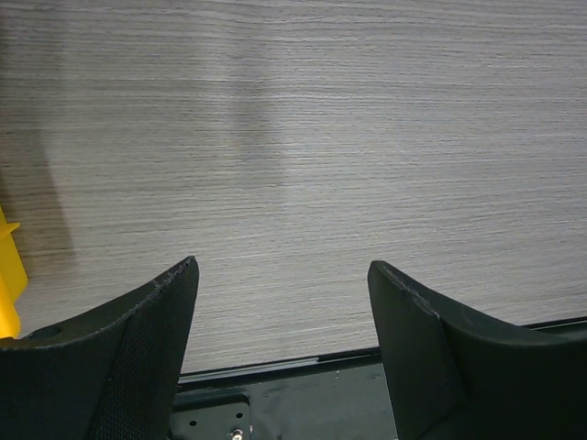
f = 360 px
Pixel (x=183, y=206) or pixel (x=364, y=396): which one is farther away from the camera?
pixel (x=364, y=396)
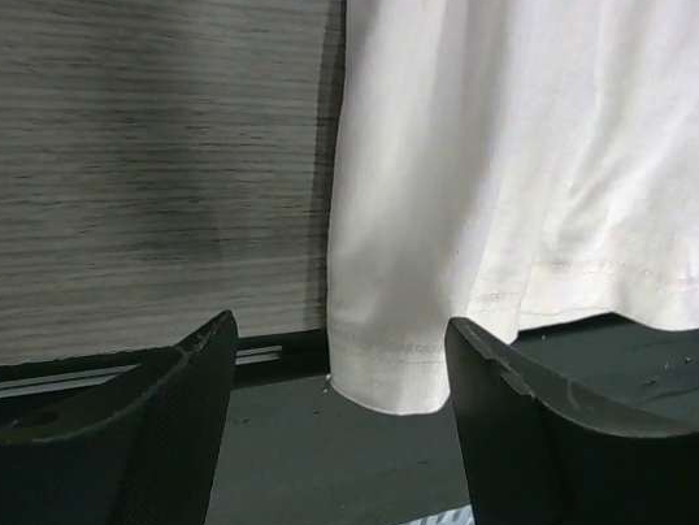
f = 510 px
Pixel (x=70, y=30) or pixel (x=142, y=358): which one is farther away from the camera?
pixel (x=142, y=358)
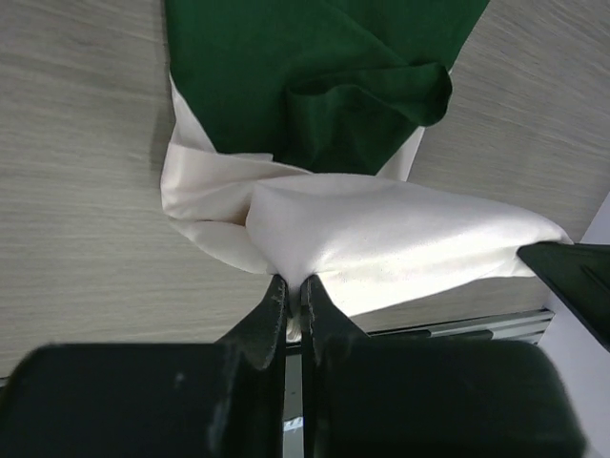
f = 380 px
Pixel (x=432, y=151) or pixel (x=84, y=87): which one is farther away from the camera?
pixel (x=432, y=151)
